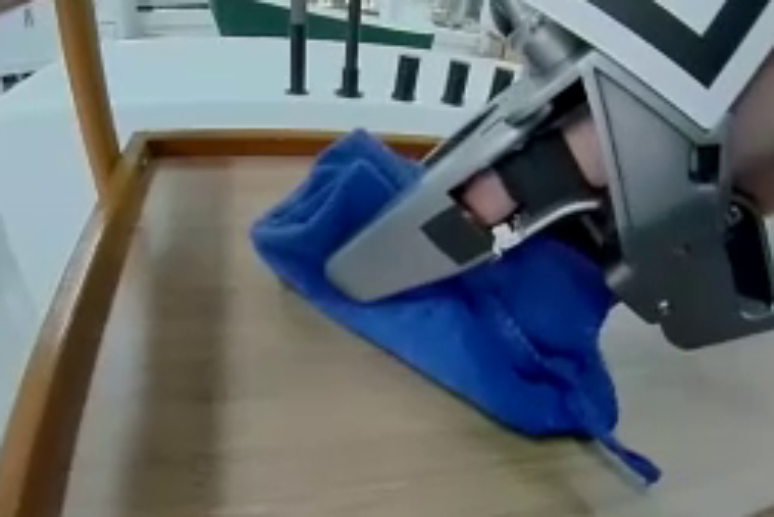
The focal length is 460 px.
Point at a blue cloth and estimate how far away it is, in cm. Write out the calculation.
Position in the image: (509, 338)
Opposite edges: (437, 383), (512, 253)
Span in the image = √((512 − 437)² + (383 − 253)²) = 150 px
True span ≈ 5.6 cm
Depth = focal length × true span / span in the image = 460 × 5.6 / 150 = 17.2 cm
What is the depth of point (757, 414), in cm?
18.7
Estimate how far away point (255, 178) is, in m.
0.269
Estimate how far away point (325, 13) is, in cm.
205.8
